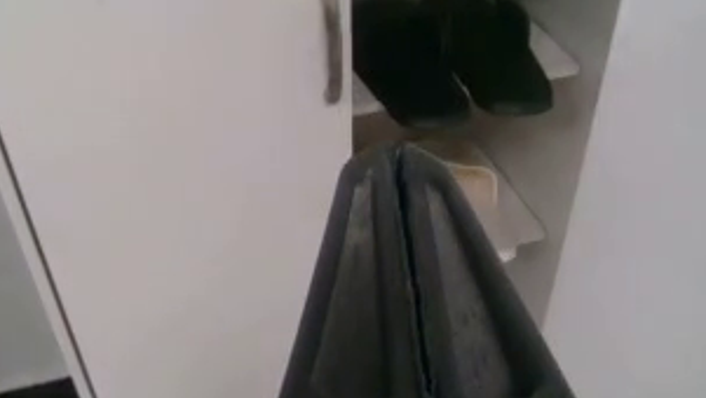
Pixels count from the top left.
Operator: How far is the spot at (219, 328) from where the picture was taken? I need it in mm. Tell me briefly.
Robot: Depth: 654 mm.
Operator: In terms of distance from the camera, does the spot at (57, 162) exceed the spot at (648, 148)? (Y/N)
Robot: N
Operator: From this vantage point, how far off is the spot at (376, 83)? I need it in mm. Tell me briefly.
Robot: 648 mm or so.
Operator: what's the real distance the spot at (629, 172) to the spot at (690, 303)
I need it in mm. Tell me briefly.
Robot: I get 133 mm.
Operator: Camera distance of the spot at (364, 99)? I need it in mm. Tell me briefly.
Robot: Close to 644 mm.
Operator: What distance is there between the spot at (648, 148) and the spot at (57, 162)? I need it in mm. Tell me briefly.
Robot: Straight line: 468 mm.
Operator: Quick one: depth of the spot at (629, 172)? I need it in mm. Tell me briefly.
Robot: Approximately 669 mm.
